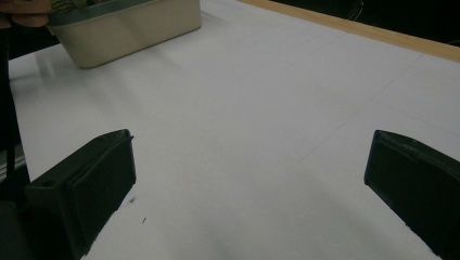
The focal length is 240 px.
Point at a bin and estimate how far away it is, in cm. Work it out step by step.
Location: (124, 27)
Opposite edges: (51, 34), (183, 34)
Size in the image = 183 - 51 = 132 px
Actual size ≈ 21.1 cm
Depth = focal length * actual size / size in the image = 240 * 21.1 / 132 = 38.4 cm
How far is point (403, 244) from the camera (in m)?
0.165
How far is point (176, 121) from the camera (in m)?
0.278
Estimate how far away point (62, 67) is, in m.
0.401
